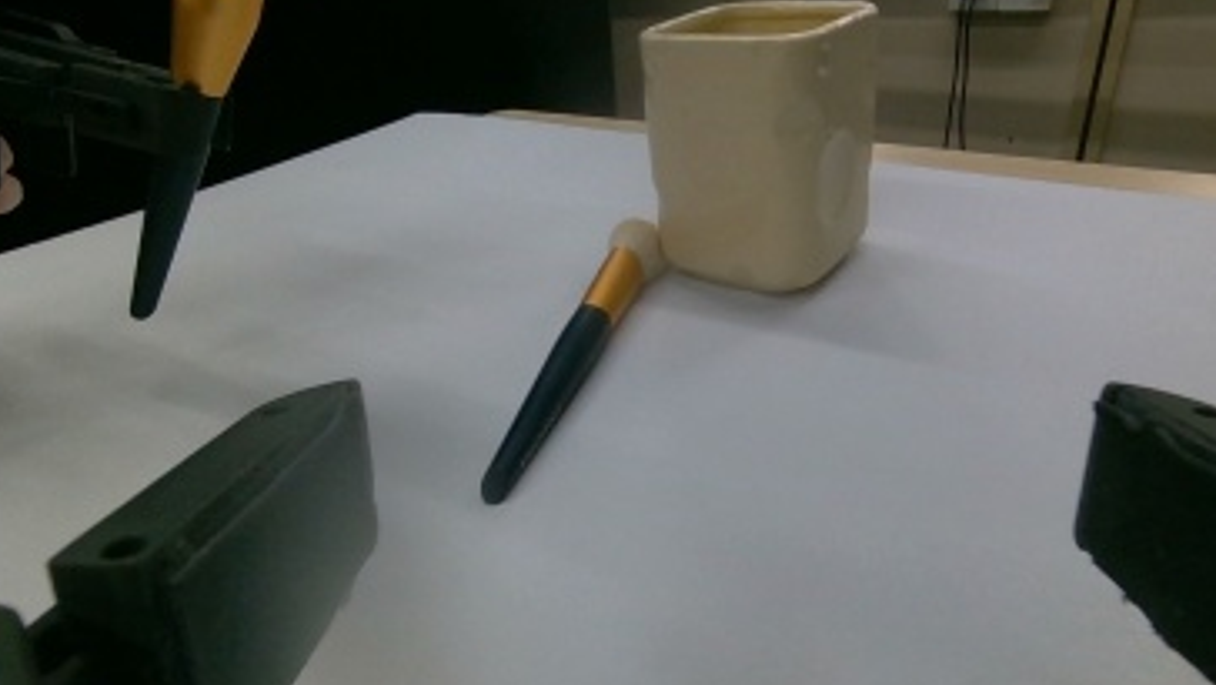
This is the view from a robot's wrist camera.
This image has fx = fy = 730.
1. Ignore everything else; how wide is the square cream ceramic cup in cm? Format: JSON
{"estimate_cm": 9.5}
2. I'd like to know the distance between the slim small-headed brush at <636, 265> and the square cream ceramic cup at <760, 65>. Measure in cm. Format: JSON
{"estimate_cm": 10.3}
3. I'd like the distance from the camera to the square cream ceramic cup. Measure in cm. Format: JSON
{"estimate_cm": 26.5}
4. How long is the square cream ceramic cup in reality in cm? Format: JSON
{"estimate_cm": 13.5}
